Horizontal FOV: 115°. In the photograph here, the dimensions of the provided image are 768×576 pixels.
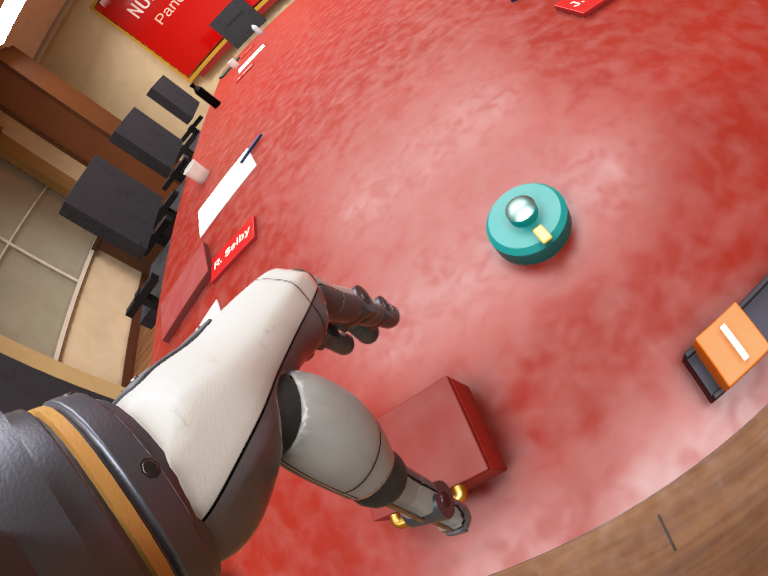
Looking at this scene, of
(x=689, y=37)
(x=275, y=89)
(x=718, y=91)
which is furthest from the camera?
(x=275, y=89)

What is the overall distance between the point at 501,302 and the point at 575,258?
0.313 feet

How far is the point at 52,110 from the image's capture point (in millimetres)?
2600

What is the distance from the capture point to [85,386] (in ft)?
8.785

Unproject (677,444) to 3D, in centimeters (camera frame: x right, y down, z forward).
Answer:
(24.7, 13.2, 23.7)

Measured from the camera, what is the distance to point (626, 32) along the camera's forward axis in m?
0.440

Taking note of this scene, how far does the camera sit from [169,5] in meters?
3.492

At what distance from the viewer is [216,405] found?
0.073m

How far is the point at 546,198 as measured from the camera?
39.3cm

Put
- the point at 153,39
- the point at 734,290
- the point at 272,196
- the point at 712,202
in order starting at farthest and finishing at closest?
1. the point at 153,39
2. the point at 272,196
3. the point at 712,202
4. the point at 734,290

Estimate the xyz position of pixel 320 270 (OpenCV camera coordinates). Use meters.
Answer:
(-0.107, -0.030, 0.639)

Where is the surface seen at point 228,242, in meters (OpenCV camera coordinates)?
(-0.401, -0.117, 0.928)

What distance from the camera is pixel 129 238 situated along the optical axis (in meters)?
1.627

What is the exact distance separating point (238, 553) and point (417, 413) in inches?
16.39

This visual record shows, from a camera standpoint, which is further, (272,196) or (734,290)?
(272,196)

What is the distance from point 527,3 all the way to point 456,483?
89.6 centimetres

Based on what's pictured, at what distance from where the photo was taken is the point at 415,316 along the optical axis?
47.4 centimetres

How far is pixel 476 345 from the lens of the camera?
15.94 inches

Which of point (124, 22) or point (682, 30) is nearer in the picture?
point (682, 30)

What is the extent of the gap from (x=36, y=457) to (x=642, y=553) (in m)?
1.157

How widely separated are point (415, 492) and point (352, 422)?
0.049 m

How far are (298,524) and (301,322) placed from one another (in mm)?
452

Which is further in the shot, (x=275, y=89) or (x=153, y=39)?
(x=153, y=39)
